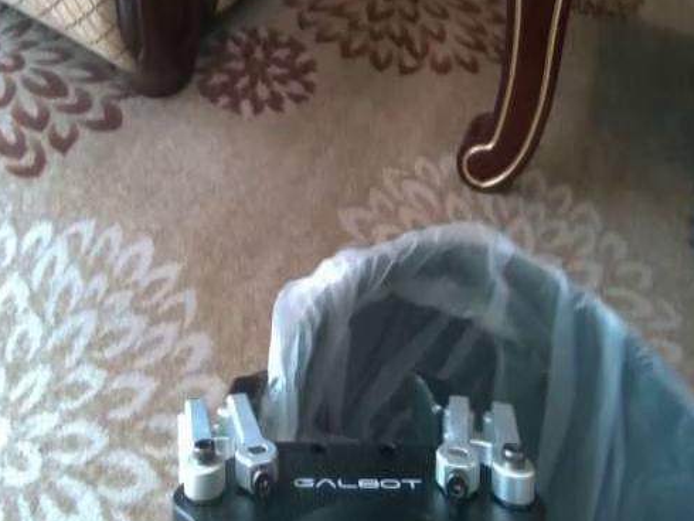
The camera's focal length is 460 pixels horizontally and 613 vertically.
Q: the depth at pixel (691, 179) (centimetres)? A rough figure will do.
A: Roughly 84 centimetres
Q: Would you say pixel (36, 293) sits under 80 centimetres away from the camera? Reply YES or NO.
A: YES
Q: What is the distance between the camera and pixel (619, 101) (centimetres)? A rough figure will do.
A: Roughly 96 centimetres
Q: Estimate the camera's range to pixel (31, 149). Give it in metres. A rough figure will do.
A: Roughly 0.68 metres
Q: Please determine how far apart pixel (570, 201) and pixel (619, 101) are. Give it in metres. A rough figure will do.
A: Roughly 0.31 metres
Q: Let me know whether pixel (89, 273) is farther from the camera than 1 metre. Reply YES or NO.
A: NO
